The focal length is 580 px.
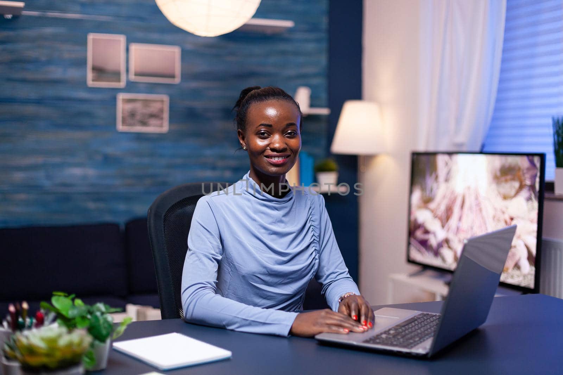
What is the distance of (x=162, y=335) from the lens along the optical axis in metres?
1.19

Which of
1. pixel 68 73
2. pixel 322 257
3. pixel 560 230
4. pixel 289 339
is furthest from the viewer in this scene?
pixel 68 73

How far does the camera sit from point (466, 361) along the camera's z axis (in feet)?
3.51

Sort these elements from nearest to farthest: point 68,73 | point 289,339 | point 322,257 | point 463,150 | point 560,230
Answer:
point 289,339
point 322,257
point 560,230
point 463,150
point 68,73

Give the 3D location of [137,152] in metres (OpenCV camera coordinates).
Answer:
(-0.91, -0.23, 3.66)

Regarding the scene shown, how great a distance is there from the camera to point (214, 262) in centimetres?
145

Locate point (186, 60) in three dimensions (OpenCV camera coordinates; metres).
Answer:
(-0.62, -0.82, 3.74)

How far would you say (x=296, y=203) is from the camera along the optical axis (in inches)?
64.6

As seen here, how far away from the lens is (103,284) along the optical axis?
3363 mm

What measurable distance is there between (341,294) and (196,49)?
2.62 metres

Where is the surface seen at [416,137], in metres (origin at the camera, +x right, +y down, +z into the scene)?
(0.82, -0.30, 3.51)

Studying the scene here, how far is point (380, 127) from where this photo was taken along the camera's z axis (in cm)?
379

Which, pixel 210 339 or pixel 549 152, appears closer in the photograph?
pixel 210 339

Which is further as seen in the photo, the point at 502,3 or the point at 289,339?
the point at 502,3

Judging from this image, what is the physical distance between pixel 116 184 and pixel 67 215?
1.14ft

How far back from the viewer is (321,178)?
3867mm

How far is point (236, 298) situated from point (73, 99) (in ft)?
8.02

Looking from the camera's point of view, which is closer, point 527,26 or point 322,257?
point 322,257

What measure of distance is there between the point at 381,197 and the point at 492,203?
138cm

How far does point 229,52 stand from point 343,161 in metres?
1.10

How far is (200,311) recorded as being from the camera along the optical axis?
1291 millimetres

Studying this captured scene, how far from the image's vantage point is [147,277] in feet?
11.3

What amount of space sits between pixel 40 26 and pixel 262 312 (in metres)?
2.88
